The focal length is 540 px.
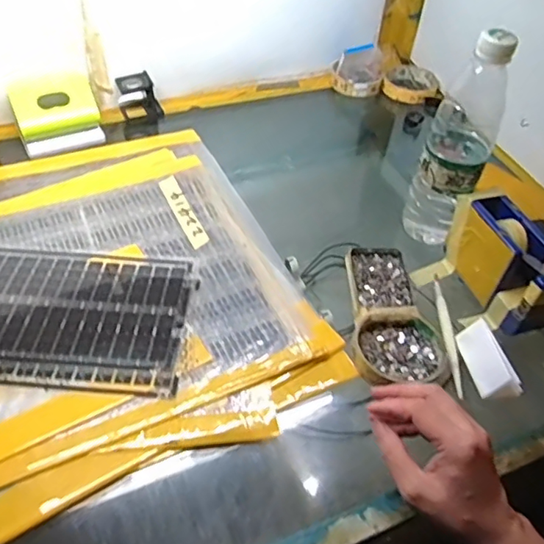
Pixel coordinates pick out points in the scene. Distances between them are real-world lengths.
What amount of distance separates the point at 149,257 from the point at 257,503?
0.277 m

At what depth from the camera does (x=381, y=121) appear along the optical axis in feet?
3.346

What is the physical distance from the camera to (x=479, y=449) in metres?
0.384

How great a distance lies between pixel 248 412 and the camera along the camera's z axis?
45.4cm

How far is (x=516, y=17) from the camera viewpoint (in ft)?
2.215

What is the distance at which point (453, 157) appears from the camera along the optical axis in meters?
0.600

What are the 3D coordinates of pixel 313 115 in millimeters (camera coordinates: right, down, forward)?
(77, -291, 1005)

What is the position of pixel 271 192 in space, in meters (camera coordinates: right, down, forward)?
(-0.001, -0.153, 1.034)

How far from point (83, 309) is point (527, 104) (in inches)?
23.64

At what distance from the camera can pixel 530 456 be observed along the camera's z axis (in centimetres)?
45.2

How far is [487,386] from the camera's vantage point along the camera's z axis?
0.479 metres

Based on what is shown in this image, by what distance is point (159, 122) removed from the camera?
80.3 cm

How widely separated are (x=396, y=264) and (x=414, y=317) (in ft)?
0.278

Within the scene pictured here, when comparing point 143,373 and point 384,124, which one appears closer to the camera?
point 143,373

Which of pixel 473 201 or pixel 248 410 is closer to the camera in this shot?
pixel 248 410

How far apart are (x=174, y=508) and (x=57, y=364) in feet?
0.545

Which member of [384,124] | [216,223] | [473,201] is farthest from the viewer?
[384,124]

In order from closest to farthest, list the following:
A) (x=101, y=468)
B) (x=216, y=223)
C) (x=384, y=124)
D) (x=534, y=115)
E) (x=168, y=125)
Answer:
(x=101, y=468)
(x=216, y=223)
(x=534, y=115)
(x=168, y=125)
(x=384, y=124)

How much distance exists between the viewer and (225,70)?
111.9 centimetres

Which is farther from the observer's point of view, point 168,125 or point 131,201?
point 168,125

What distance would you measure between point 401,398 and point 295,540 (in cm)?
13.3

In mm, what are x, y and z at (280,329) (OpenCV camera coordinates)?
(8, 55, 512)

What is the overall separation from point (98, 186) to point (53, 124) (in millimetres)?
118
